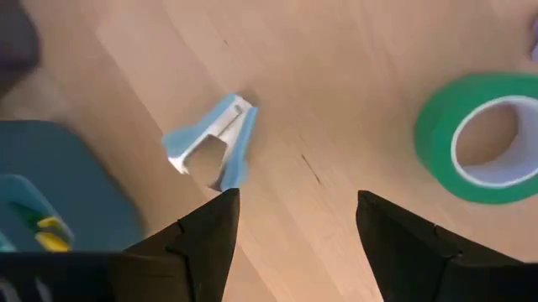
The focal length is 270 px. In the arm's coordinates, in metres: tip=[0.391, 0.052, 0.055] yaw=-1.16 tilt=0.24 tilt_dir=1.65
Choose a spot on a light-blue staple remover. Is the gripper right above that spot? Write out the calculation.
Light-blue staple remover: at (229, 122)
Where the gripper would land: (310, 161)
Error right in the picture ≈ -0.042 m
Error up in the picture ≈ 0.025 m
Picture right, in the arm's axes = (cos(yaw), sin(yaw)) = (cos(-1.16), sin(-1.16)) = (0.399, -0.917)
Picture up, in the arm's axes = (-sin(yaw), cos(yaw)) = (0.917, 0.399)
Move = error right × picture right + error up × picture up = -0.042 × (0.399, -0.917) + 0.025 × (0.917, 0.399) = (0.006, 0.048) m
Target = tip + move = (0.391, 0.052) + (0.006, 0.048) = (0.397, 0.100) m
Distance to move = √(0.006² + 0.048²) = 0.048 m
Lined up (within 0.02 m)? 0.048 ≥ 0.02, so no
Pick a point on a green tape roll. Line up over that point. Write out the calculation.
Green tape roll: at (498, 183)
Where the gripper would land: (310, 161)
Error right in the picture ≈ 0.089 m
Error up in the picture ≈ 0.001 m
Picture right, in the arm's axes = (cos(yaw), sin(yaw)) = (cos(-1.16), sin(-1.16)) = (0.399, -0.917)
Picture up, in the arm's axes = (-sin(yaw), cos(yaw)) = (0.917, 0.399)
Move = error right × picture right + error up × picture up = 0.089 × (0.399, -0.917) + 0.001 × (0.917, 0.399) = (0.036, -0.081) m
Target = tip + move = (0.391, 0.052) + (0.036, -0.081) = (0.427, -0.029) m
Distance to move = √(0.036² + (-0.081)²) = 0.089 m
Already lined up (within 0.02 m)? 0.089 ≥ 0.02, so no
